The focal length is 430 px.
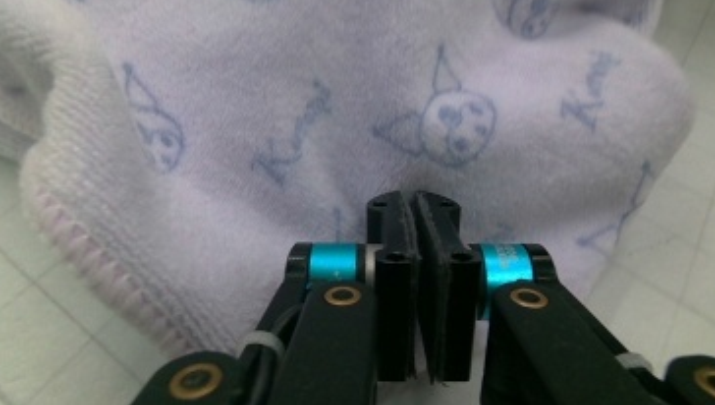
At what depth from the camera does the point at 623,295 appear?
0.379 feet

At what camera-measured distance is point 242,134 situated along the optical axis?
0.107m

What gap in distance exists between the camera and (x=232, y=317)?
0.088 meters

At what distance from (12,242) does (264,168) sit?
0.243 feet

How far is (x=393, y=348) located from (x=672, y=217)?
105 mm

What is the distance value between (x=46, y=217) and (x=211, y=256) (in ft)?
0.104

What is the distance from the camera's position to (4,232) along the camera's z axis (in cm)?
11.8

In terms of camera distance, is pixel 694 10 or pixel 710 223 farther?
pixel 694 10

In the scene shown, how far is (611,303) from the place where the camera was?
11.4 cm

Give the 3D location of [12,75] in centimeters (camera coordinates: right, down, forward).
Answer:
(-8.3, -3.1, 10.5)

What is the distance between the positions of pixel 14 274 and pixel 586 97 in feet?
0.500

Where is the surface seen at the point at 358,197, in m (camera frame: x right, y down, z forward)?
(0.000, -0.001, 0.112)

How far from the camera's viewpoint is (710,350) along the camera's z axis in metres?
0.109

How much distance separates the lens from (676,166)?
13.8 cm

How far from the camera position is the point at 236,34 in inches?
4.29

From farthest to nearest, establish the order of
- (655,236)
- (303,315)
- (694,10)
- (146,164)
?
(694,10) > (655,236) > (146,164) > (303,315)

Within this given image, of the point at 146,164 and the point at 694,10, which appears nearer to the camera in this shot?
the point at 146,164

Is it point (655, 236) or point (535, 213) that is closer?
point (535, 213)

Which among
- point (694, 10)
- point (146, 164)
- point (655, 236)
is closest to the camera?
point (146, 164)

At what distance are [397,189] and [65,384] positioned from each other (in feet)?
0.303

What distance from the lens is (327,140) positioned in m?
0.110

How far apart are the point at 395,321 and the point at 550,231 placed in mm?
49

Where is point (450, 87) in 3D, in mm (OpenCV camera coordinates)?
(24, -30, 110)
